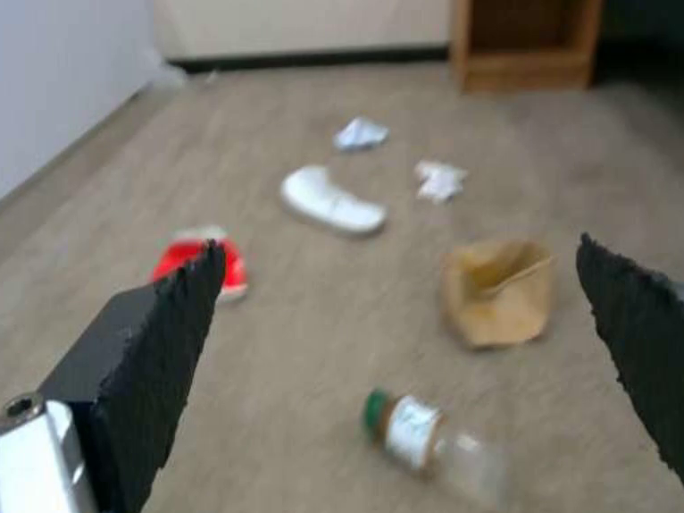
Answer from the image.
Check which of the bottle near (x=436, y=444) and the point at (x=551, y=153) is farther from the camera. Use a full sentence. Between the bottle near (x=436, y=444) and the point at (x=551, y=153), the one lying at greater depth is the point at (x=551, y=153).
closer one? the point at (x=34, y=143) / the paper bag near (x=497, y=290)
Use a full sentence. Comparing the point at (x=34, y=143) with the paper bag near (x=497, y=290), the nearer to the camera is the paper bag near (x=497, y=290).
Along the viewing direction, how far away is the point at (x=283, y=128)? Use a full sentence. The point at (x=283, y=128) appears at a camera distance of 1.280 m.
